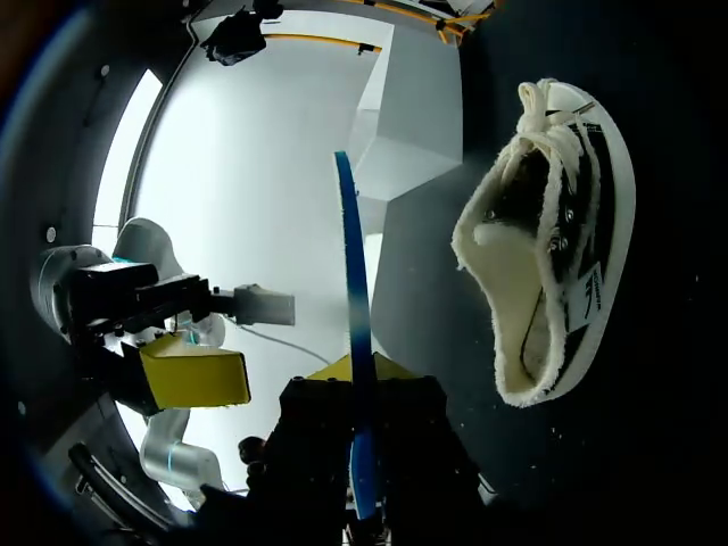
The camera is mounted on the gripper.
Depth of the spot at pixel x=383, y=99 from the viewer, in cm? About 28.3 centimeters from the camera.
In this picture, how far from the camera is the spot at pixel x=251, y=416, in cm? Around 135.5 centimeters.
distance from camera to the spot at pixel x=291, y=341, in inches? The camera is 59.8 inches from the spot at pixel x=291, y=341.
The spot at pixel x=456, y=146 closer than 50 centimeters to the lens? yes
